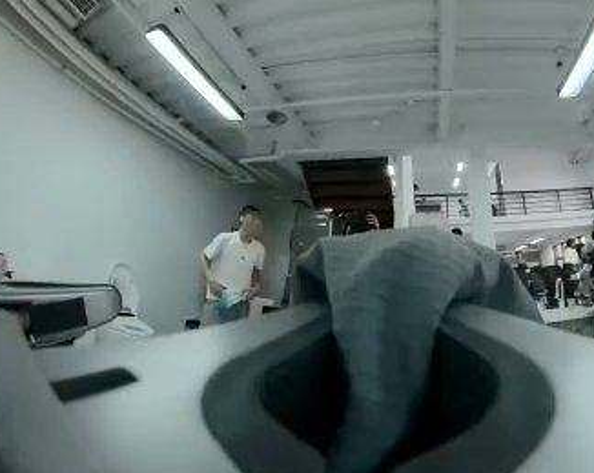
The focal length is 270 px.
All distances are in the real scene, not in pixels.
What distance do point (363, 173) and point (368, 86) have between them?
1650mm

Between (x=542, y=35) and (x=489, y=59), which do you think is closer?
(x=542, y=35)

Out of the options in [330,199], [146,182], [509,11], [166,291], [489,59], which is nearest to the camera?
[509,11]

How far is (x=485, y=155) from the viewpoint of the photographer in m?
2.531

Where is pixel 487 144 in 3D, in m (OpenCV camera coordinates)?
(2.157, -0.990, 2.511)

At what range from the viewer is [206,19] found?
1.693m

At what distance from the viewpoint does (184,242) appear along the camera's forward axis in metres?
4.066

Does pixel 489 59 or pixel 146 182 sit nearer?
pixel 489 59

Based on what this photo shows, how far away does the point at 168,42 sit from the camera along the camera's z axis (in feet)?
5.646

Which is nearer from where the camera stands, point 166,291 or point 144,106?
point 144,106

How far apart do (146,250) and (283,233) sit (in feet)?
7.606

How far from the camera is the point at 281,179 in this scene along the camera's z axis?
183.22 inches

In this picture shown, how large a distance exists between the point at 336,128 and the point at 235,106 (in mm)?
1289

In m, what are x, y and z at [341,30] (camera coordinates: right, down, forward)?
(0.251, -1.562, 1.710)

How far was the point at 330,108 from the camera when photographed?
282.0 cm

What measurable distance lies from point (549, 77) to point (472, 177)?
1.365 m

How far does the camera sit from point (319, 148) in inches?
133.20

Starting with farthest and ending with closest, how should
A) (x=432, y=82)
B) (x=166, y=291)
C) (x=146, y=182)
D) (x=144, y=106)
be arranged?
(x=166, y=291) > (x=146, y=182) > (x=144, y=106) > (x=432, y=82)

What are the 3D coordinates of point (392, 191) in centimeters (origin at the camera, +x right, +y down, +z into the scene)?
(137.9, -62.4, 383.1)

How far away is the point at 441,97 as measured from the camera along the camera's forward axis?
198.7 centimetres

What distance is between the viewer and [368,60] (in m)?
1.979

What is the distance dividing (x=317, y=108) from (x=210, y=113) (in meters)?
1.401

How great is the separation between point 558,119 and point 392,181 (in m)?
2.393
